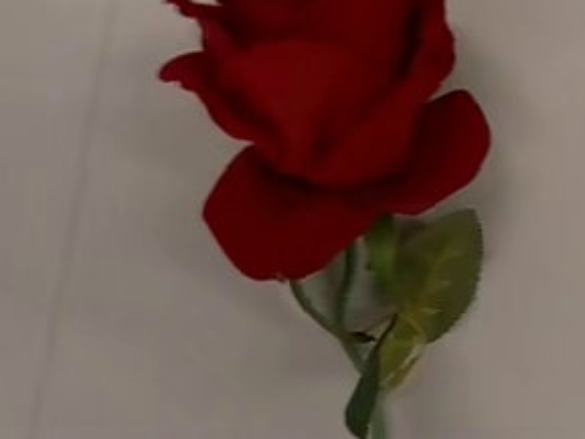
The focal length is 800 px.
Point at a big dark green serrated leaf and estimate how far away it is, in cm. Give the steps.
Pixel: (438, 272)
Endpoints: (440, 219), (440, 336)
Size in the image = 336 − 219 = 117 px
Physical size ≈ 4.1 cm
Depth = focal length × physical size / size in the image = 800 × 4.1 / 117 = 28.0 cm
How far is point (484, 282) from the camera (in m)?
0.279
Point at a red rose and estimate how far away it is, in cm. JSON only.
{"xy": [330, 88], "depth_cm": 21.0}
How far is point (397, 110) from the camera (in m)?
0.218
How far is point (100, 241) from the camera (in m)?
0.301
